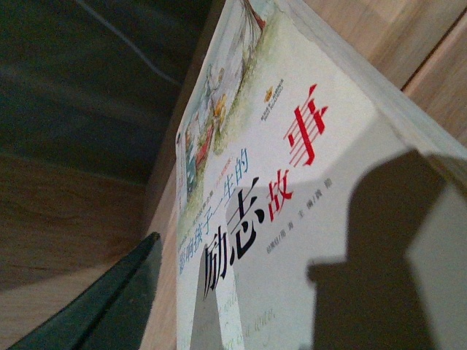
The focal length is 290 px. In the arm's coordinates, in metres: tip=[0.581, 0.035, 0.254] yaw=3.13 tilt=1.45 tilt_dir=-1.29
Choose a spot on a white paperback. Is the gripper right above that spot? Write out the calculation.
White paperback: at (322, 227)
Where the gripper would land: (256, 243)
Gap right in the picture ≈ 0.036 m
Gap up in the picture ≈ -0.015 m, after correcting for the viewing angle (in raw pixels, the point is above the landing spot)
Picture right, in the arm's axes = (cos(yaw), sin(yaw)) = (cos(3.13), sin(3.13)) = (-1.000, 0.012)
Picture up, in the arm's axes = (-sin(yaw), cos(yaw)) = (-0.012, -1.000)
Move = gap right · picture right + gap up · picture up = 0.036 · (-1.000, 0.012) + (-0.015) · (-0.012, -1.000) = (-0.036, 0.015) m
New position = tip + move = (0.581, 0.035) + (-0.036, 0.015) = (0.545, 0.050) m
Distance to move = √((-0.036)² + 0.015²) = 0.039 m
Lined up (within 0.02 m)? 0.039 ≥ 0.02, so no
